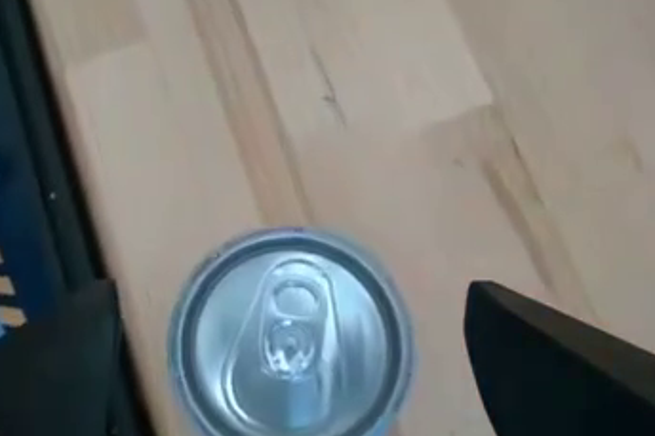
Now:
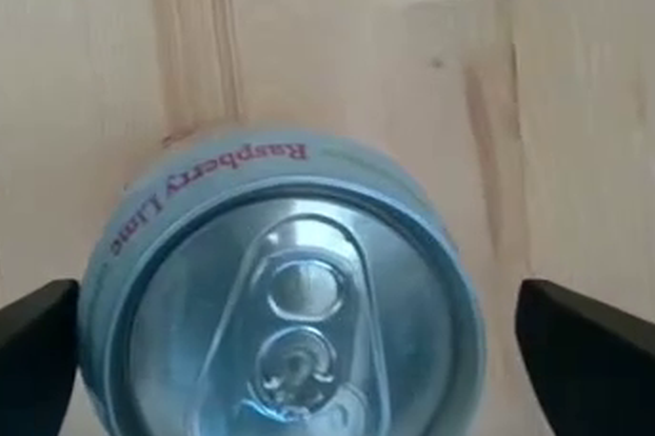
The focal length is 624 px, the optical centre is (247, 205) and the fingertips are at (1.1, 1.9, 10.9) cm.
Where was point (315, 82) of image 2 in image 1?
[368, 193]
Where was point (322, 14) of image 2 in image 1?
[362, 147]
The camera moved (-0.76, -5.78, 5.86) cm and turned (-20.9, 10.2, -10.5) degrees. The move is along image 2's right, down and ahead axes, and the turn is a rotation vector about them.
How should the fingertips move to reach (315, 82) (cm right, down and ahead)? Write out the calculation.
Same point in image 1: (368, 193)
Lens distortion: small
Without the rotation = (368, 193) rotated by (20.9, -10.2, 10.5) degrees = (281, -30)
Shift in y = -30 - 82 = -112 px
Pixels from centre = -30 - 205 = -235 px
Depth = (focal length * move down - pixels from centre * move ahead) / shift = (624 * (-5.78) - (-235) * 5.86) / (-112) = (-3606.72 - (-1377.1)) / (-112) = -2229.62 / (-112) = 19.9 cm
Right of the camera = (x - centre x) * depth / focal length = (315 - 247) * 19.9 / 624 = 2.2 cm
Down from the camera = (y - centre y) * depth / focal length = (82 - 205) * 19.9 / 624 = -3.9 cm
Offset = (right, down, depth) - fingertips = (2.2, -3.9, 19.9) - (1.1, 1.9, 10.9) = (1.1, -5.8, 9.0) cm
Between the fingers? no
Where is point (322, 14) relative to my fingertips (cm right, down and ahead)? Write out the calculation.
Same point in image 1: (362, 147)
Lens distortion: small
Without the rotation = (362, 147) rotated by (20.9, -10.2, 10.5) degrees = (286, -83)
Shift in y = -83 - 14 = -97 px
Pixels from centre = -83 - 205 = -288 px
Depth = (focal length * move down - pixels from centre * move ahead) / shift = (624 * (-5.78) - (-288) * 5.86) / (-97) = (-3606.72 - (-1687.68)) / (-97) = -1919.04 / (-97) = 19.8 cm
Right of the camera = (x - centre x) * depth / focal length = (322 - 247) * 19.8 / 624 = 2.4 cm
Down from the camera = (y - centre y) * depth / focal length = (14 - 205) * 19.8 / 624 = -6.1 cm
Offset = (right, down, depth) - fingertips = (2.4, -6.1, 19.8) - (1.1, 1.9, 10.9) = (1.3, -8.0, 8.9) cm
Between the fingers? no
